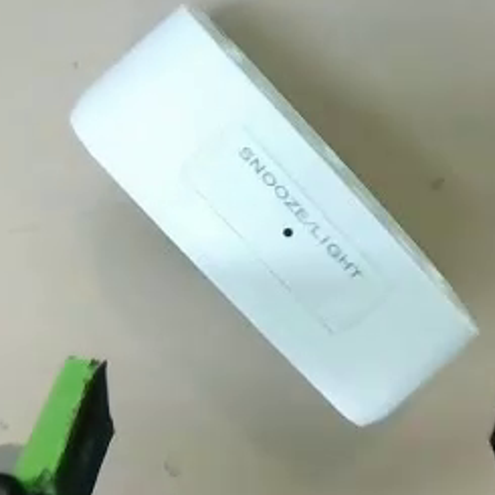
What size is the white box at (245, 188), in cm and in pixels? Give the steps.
True span ≈ 12.3 cm
Opposite edges: (122, 56), (425, 381)
Apparent span = √((425 − 122)² + (381 − 56)²) = 444 px
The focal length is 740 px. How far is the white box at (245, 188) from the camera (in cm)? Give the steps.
Depth = focal length × true span ÷ apparent span = 740 × 12.3 ÷ 444 = 20.5 cm
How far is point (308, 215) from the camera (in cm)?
19.2
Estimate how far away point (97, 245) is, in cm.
27.3
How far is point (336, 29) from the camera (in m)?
0.250
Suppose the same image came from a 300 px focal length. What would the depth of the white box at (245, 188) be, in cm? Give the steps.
Depth = focal length × true span ÷ apparent span = 300 × 12.3 ÷ 444 = 8.3 cm
